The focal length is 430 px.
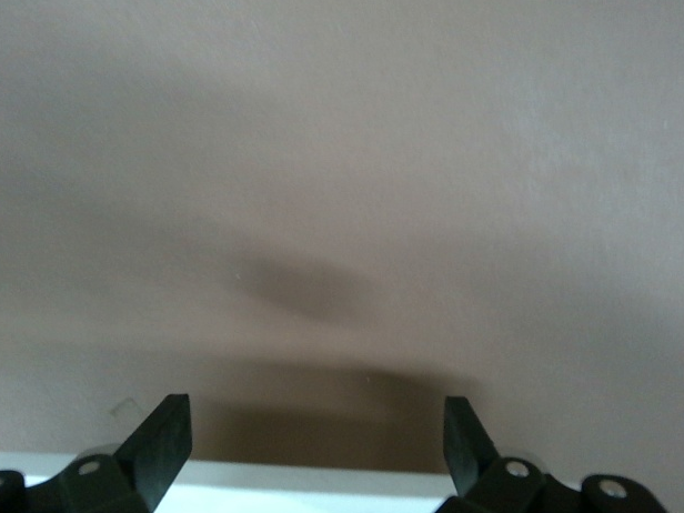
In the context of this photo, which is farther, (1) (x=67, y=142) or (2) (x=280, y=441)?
(2) (x=280, y=441)

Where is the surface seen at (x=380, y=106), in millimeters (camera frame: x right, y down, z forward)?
(19, -74, 210)

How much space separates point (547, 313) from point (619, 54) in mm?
133

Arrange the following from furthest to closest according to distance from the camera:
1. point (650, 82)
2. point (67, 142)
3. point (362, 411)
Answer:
point (362, 411), point (67, 142), point (650, 82)

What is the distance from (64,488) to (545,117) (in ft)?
0.760

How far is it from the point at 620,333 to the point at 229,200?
0.751 feet

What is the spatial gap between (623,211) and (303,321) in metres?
0.180

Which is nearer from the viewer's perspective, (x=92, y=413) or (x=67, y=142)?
(x=67, y=142)

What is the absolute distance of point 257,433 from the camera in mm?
272

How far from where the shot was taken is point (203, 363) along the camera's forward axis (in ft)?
0.848

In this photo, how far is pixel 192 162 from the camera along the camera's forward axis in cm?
22.3

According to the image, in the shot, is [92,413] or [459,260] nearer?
[459,260]

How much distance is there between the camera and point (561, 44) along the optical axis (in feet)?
0.650

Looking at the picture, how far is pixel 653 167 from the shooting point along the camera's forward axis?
0.212m

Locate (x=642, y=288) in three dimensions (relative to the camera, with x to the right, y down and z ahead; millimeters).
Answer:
(164, 17, 231)

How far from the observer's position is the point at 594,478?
0.099 metres

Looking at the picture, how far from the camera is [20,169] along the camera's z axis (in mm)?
228

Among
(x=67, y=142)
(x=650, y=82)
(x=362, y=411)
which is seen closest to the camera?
(x=650, y=82)

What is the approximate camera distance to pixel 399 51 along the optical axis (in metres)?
0.203

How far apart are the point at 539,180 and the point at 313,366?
0.529ft

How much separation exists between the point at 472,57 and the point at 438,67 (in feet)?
0.054

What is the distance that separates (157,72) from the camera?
21.1cm

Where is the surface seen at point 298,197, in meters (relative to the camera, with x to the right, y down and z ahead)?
(-0.023, -0.031, 0.226)
